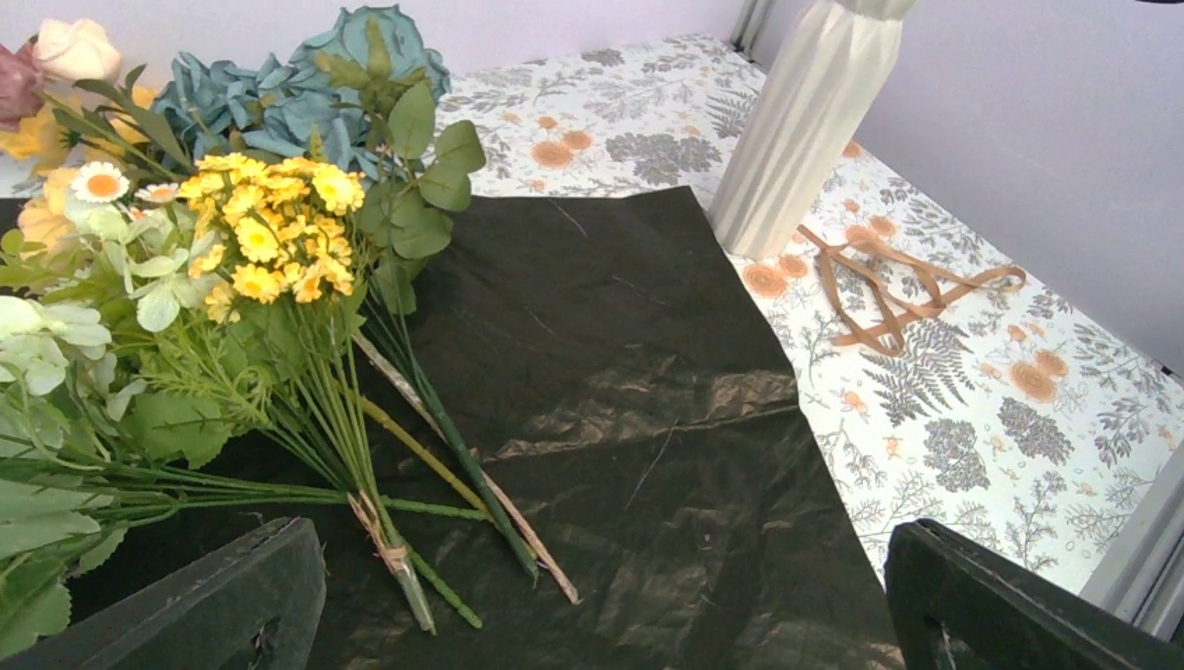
Prompt: Is the width of the green leaf at x=412, y=115 smaller than 0.02 m? Return a boolean.
Response: false

Prompt: Which way must the tan ribbon at x=864, y=335 move to reach the green leaf at x=412, y=115, left or right?
Response: left

Prompt: The green leaf at x=412, y=115 doesn't move. Which direction in the frame, up or down, does the tan ribbon at x=864, y=335 have to travel to reach it?
Response: up

